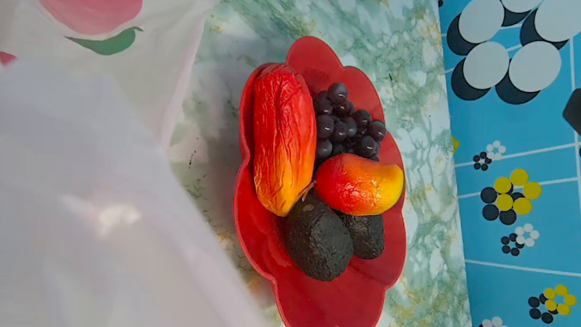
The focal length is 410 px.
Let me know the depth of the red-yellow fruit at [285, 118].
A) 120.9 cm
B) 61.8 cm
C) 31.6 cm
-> C) 31.6 cm
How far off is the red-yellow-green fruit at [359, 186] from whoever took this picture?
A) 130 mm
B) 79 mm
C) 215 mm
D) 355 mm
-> D) 355 mm
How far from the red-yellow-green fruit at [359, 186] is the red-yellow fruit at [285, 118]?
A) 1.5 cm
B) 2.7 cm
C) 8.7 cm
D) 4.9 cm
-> C) 8.7 cm
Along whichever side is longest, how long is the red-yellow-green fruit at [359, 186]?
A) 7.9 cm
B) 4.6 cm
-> A) 7.9 cm
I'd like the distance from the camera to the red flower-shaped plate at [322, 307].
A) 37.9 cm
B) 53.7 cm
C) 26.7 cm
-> A) 37.9 cm
